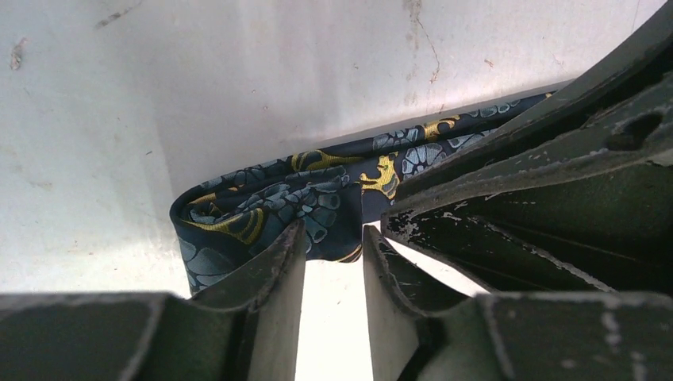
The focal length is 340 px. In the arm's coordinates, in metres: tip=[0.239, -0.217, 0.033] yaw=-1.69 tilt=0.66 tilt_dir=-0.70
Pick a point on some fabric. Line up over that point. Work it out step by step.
Fabric: at (328, 186)
Going straight down, the gripper lands at: (333, 231)
Gap right in the image: about -0.001 m
Gap up in the image: about 0.020 m
Image right, in the arm's axes = (cos(yaw), sin(yaw)) = (cos(-1.69), sin(-1.69)) = (-0.119, -0.993)
Image up, in the arm's axes = (-sin(yaw), cos(yaw)) = (0.993, -0.119)
Move = gap right * image right + gap up * image up = -0.001 * (-0.119, -0.993) + 0.020 * (0.993, -0.119) = (0.020, -0.001) m
Target = tip + move = (0.239, -0.217) + (0.020, -0.001) = (0.259, -0.218) m
Length of the move = sqrt(0.020^2 + (-0.001)^2) = 0.02002 m
Lined up before the move (within 0.02 m)? 0.02002 >= 0.02, so no
